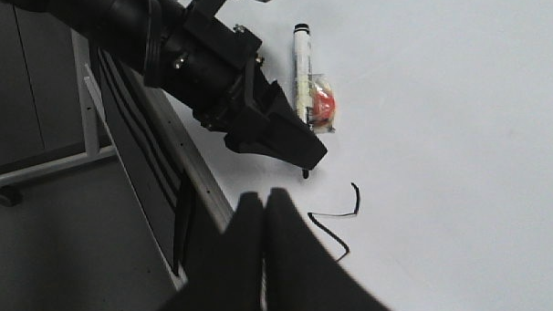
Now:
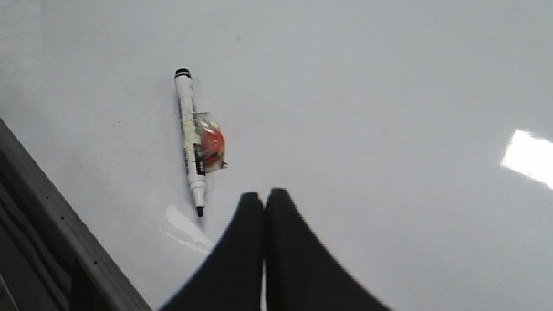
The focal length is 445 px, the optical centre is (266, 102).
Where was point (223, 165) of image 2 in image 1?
[331, 130]
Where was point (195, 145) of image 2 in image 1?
[307, 108]
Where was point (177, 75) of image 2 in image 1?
[296, 30]
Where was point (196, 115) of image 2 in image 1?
[311, 76]
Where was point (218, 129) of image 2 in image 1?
[331, 93]
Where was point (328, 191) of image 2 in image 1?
[437, 184]
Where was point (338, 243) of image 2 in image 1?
[437, 237]
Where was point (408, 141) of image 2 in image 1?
[536, 152]
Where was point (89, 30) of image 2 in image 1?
out of view
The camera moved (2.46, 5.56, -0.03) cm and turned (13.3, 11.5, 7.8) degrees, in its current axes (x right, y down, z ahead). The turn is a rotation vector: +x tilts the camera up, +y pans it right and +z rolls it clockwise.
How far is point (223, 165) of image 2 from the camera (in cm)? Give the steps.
Match in image 1: (331, 130)
Lens distortion: small
With the camera's turn undone = (331, 130) rotated by (-13.3, -11.5, -7.8) degrees = (252, 233)
Shift in y = 233 − 165 = 68 px
Pixels from centre = 233 − 102 = 131 px
Depth = (focal length × move down − pixels from centre × move ahead) ÷ shift = (445 × 5.56 − 131 × (-0.03)) ÷ 68 = (2474.2 − (-3.93)) ÷ 68 = 2478.13 ÷ 68 = 36.4 cm
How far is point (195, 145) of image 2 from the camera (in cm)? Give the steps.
Match in image 1: (307, 108)
Lens distortion: small
With the camera's turn undone = (307, 108) rotated by (-13.3, -11.5, -7.8) degrees = (225, 214)
Shift in y = 214 − 145 = 69 px
Pixels from centre = 214 − 102 = 112 px
Depth = (focal length × move down − pixels from centre × move ahead) ÷ shift = (445 × 5.56 − 112 × (-0.03)) ÷ 69 = (2474.2 − (-3.36)) ÷ 69 = 2477.56 ÷ 69 = 35.9 cm
